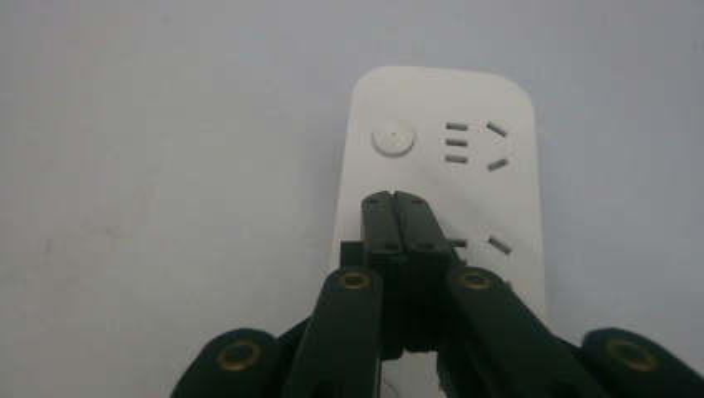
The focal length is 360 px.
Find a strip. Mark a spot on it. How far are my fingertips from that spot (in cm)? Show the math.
Where the fingertips would meet: pixel (379, 226), depth ≈ 11.2 cm
Strip: pixel (440, 106), depth ≈ 12.7 cm
Ahead = object depth − fingertip depth = 12.7 − 11.2 = 1.5 cm
Right of the fingertips ≈ 2.3 cm
Down from the fingertips ≈ -4.1 cm
Distance = √(ahead² + right² + down²) = √(1.5² + 2.3² + (-4.1)²) = 4.9 cm
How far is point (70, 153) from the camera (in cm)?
15.6
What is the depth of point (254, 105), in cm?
16.4
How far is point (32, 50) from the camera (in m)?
0.17
